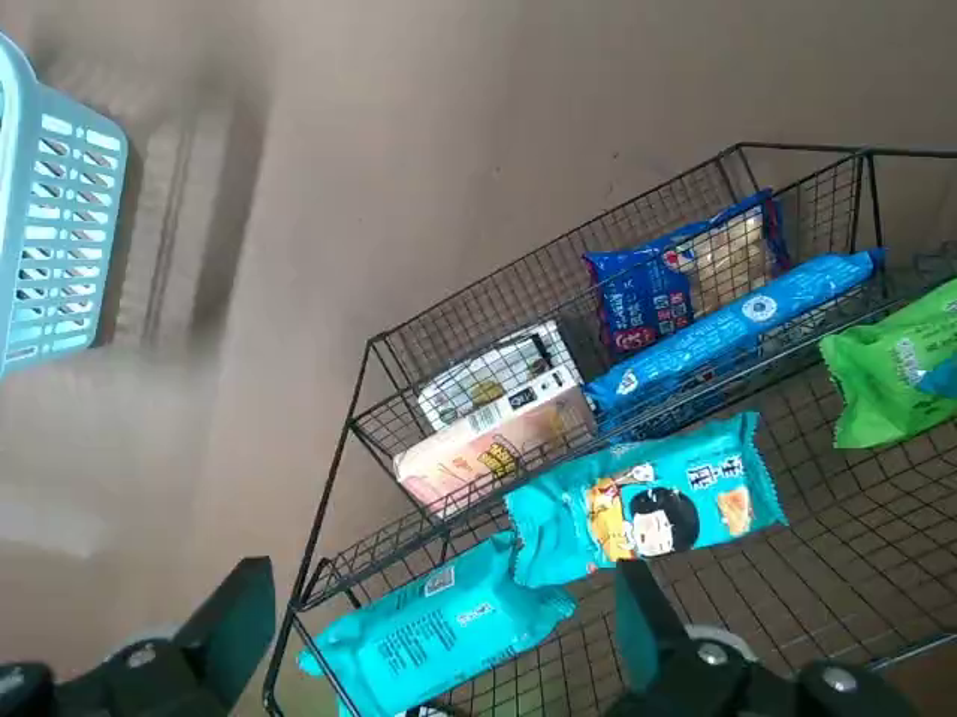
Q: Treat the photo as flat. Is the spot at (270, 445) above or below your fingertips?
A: above
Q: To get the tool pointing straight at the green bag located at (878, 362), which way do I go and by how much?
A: right: 17.0 cm; up: 4.5 cm
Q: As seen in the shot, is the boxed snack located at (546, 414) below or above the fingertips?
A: above
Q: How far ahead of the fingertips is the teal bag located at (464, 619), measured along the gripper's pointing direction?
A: roughly 9.7 cm
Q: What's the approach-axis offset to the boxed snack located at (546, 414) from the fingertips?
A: roughly 28.2 cm
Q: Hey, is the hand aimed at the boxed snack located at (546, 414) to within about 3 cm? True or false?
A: false
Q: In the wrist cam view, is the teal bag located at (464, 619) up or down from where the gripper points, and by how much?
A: down: 7.4 cm
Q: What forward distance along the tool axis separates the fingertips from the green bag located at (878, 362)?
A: roughly 8.4 cm
